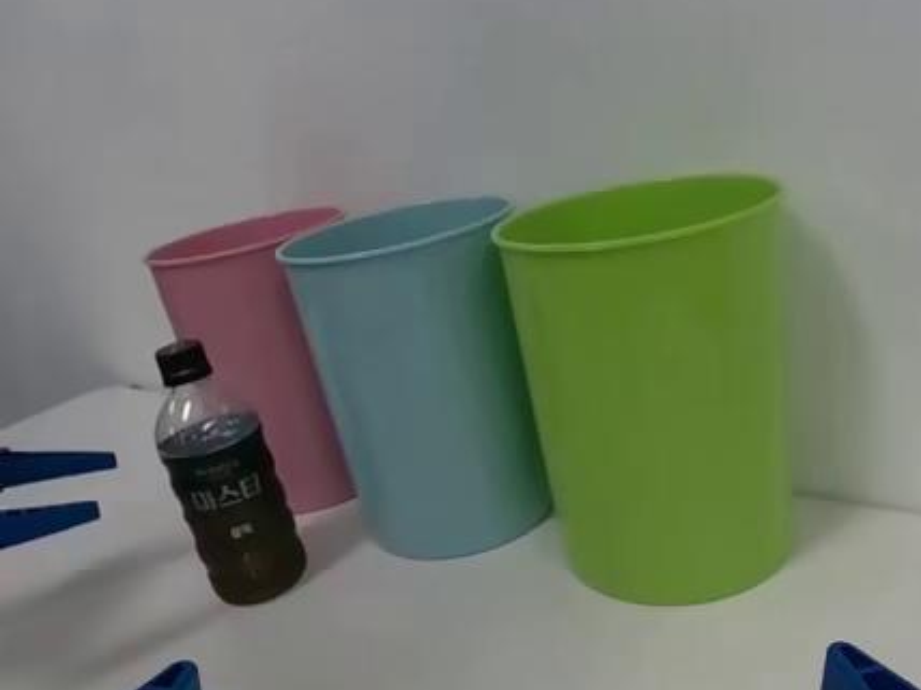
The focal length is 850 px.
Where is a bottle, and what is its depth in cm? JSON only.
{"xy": [220, 463], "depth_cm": 54.4}
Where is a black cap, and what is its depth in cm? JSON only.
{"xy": [177, 362], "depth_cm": 53.8}
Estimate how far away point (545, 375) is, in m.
0.476
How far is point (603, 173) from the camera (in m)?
0.564
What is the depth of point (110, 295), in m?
1.012
